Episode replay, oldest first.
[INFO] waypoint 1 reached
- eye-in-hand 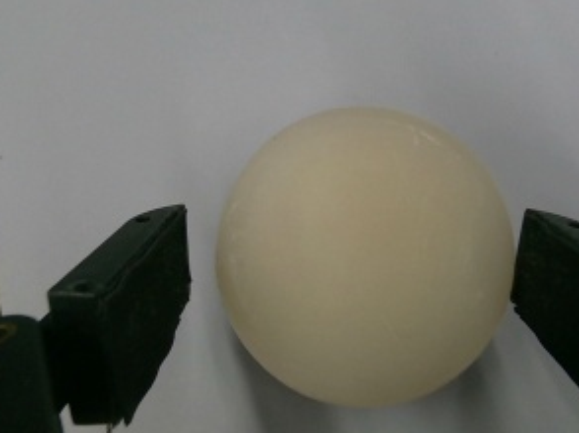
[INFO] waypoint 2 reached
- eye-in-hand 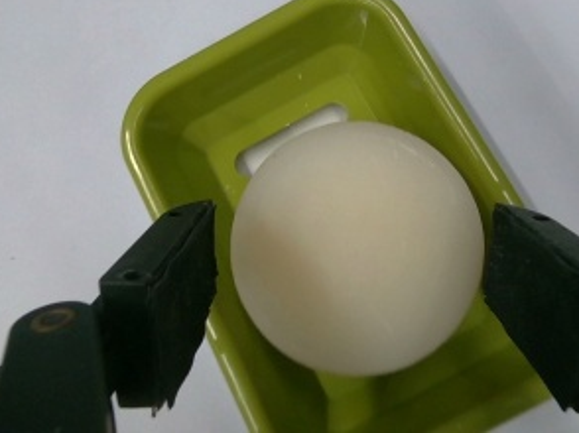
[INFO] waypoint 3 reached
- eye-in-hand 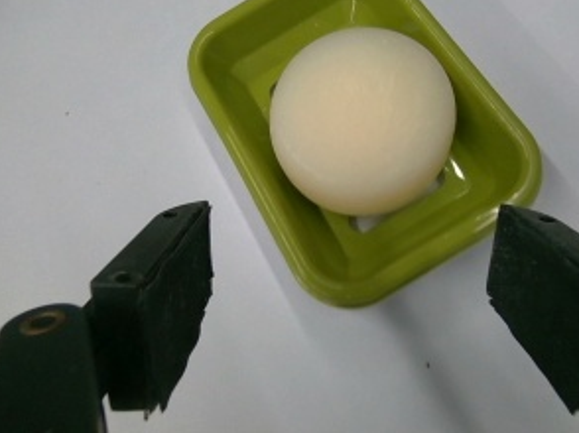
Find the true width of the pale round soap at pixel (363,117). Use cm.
6.5
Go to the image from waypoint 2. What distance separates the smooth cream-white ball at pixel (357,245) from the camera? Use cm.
10.5
